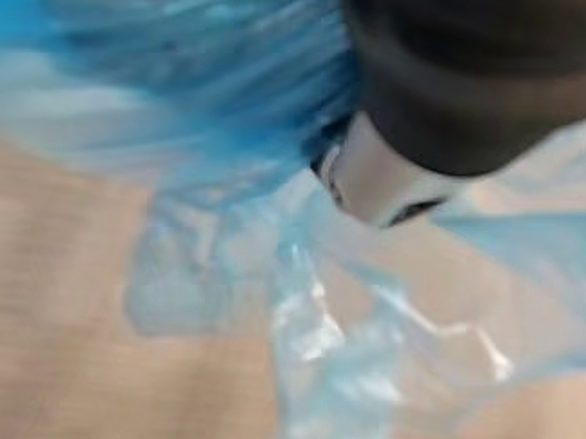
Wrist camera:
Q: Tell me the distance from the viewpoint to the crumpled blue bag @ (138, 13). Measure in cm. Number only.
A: 9.6
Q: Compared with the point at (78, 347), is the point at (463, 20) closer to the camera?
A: Yes.
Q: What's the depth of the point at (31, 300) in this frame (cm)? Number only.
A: 55.5
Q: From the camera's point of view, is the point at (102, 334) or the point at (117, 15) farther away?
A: point at (102, 334)
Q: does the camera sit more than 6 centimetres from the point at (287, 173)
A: Yes.
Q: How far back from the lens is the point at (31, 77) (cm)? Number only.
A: 11.0
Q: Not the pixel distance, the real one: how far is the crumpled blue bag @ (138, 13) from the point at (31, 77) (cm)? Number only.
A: 3.1
